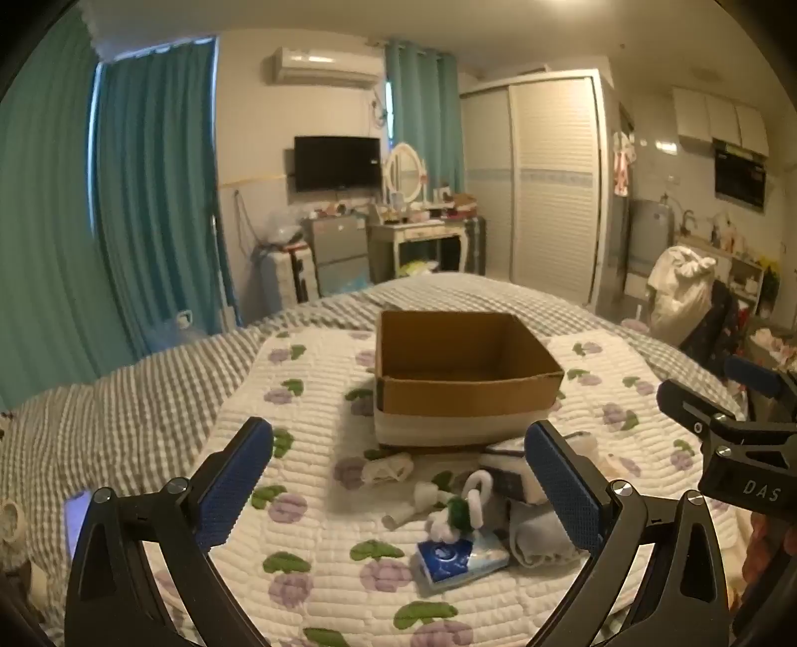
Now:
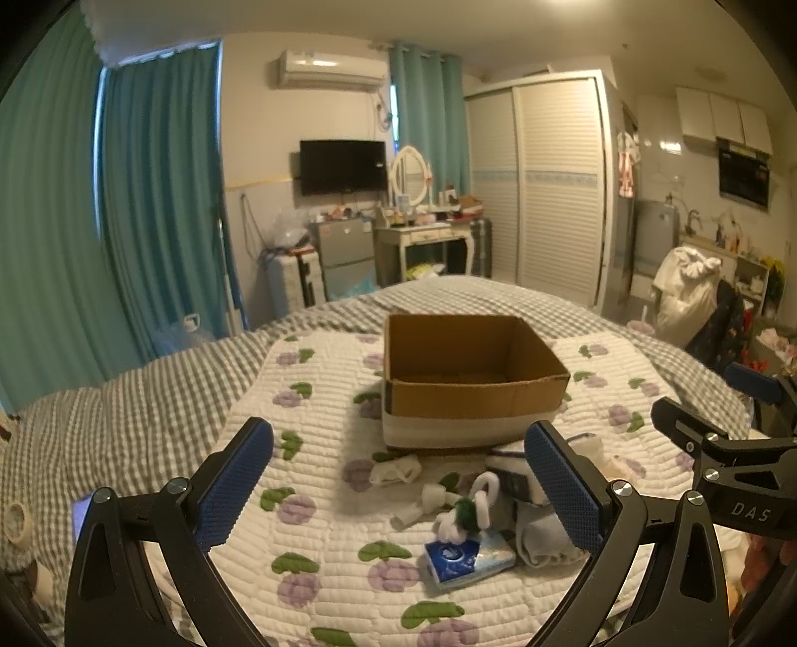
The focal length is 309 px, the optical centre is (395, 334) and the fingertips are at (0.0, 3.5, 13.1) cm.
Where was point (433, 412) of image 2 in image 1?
[426, 410]
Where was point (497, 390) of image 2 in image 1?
[490, 388]
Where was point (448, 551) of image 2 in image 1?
[441, 551]
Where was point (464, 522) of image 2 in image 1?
[457, 521]
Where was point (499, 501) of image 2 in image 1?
[492, 500]
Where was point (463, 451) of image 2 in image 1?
[455, 449]
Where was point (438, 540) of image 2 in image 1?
[431, 540]
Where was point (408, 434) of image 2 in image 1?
[400, 432]
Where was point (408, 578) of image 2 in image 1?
[401, 577]
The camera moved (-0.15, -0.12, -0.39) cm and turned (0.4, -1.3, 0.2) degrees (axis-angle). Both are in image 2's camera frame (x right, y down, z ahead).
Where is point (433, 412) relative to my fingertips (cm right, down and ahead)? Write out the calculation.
In image 1: (426, 410)
Lens distortion: small
Corrected for the turn = (426, 410) rotated by (-0.4, 1.3, -0.2) degrees = (433, 412)
Disparity in x = 433 − 433 = 0 px, too small to triangulate
Depth by eye ≈ 31.7 cm
Right of the camera ≈ 4.0 cm
Down from the camera ≈ 8.3 cm
Offset = (right, down, depth) − fingertips = (4.0, 8.3, 31.7) − (0.0, 3.5, 13.1) = (4.0, 4.8, 18.6) cm
Would closing now pinch that exact spot? no
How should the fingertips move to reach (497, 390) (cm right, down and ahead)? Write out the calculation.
In image 1: (490, 388)
Lens distortion: small
Corrected for the turn = (490, 388) rotated by (-0.4, 1.3, -0.2) degrees = (498, 390)
Disparity in x = 498 − 497 = 1 px, too small to triangulate
Depth by eye ≈ 30.8 cm
Right of the camera ≈ 10.8 cm
Down from the camera ≈ 5.9 cm
Offset = (right, down, depth) − fingertips = (10.8, 5.9, 30.8) − (0.0, 3.5, 13.1) = (10.8, 2.4, 17.7) cm
Would closing now pinch that exact spot? no
